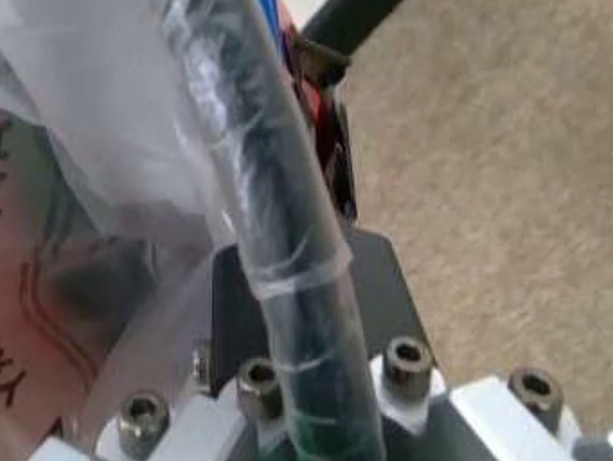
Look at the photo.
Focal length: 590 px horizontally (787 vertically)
For the log: distance between the spot at (x=432, y=141) and the spot at (x=554, y=274)?
A) 5 inches
B) 9 inches
-> A
Quick one: depth of the spot at (x=554, y=274)?
A) 16 inches
B) 9 inches
C) 28 inches
-> A
distance from camera to the spot at (x=536, y=71)?
A) 5 inches
B) 30 inches
C) 10 inches
D) 17 inches
-> D
which one closer to camera, the spot at (x=432, y=141) or the spot at (x=200, y=429)?
A) the spot at (x=432, y=141)
B) the spot at (x=200, y=429)
-> B
I'd like the distance from the camera to the spot at (x=493, y=114).
A) 33 inches
B) 17 inches
C) 9 inches
-> B
Could you work out the distance between the spot at (x=536, y=71) and the spot at (x=495, y=278)?
A) 4 inches
B) 6 inches
-> A
I'd like the distance from the camera to the spot at (x=486, y=38).
A) 18 inches
B) 7 inches
C) 11 inches
D) 4 inches
-> A
distance from the spot at (x=200, y=429) to the spot at (x=493, y=114)?
A) 9 inches
B) 16 inches
-> B
